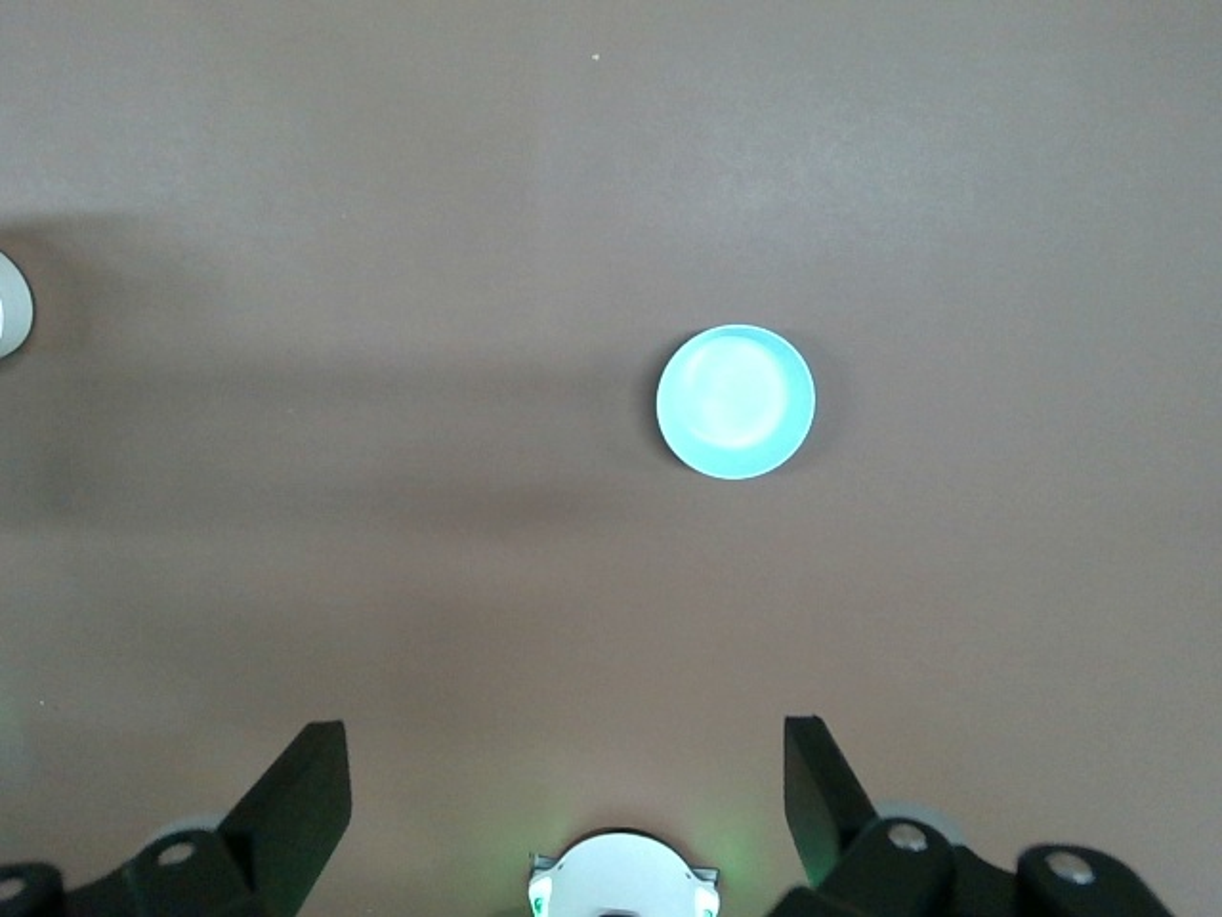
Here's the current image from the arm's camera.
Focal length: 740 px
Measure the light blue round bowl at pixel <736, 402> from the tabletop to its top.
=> roughly 3.2 cm
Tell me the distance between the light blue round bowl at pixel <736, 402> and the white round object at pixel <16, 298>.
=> roughly 58.7 cm
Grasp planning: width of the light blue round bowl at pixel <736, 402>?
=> roughly 12.1 cm
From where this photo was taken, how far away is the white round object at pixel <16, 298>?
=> roughly 59.0 cm
